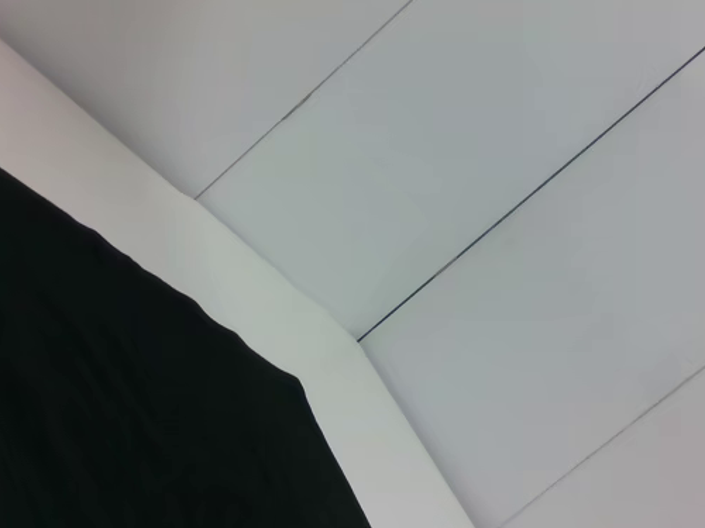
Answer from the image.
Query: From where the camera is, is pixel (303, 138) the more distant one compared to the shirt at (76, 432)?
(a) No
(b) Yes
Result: (b)
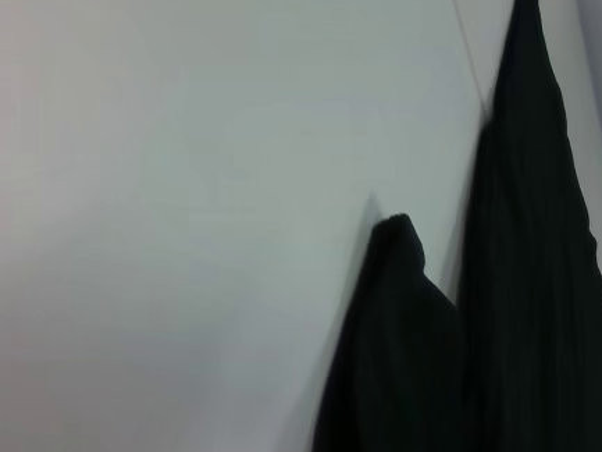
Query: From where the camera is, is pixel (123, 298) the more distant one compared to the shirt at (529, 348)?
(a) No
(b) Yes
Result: (a)
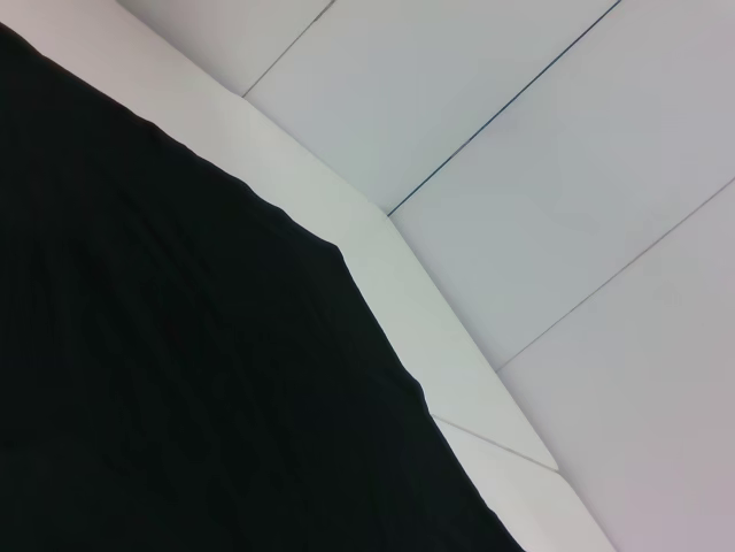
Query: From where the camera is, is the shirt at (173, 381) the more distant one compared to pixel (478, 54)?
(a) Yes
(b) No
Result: (b)
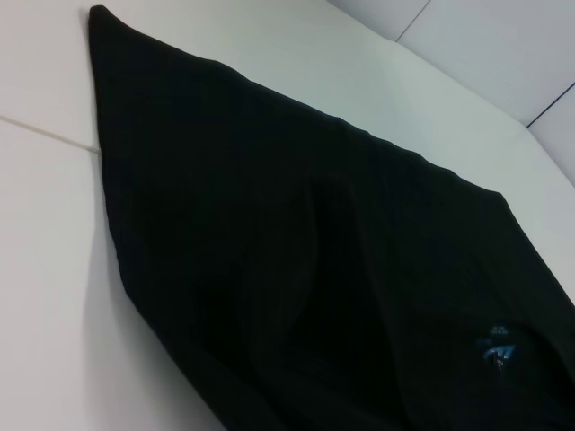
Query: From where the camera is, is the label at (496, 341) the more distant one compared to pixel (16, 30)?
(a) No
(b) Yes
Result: (b)
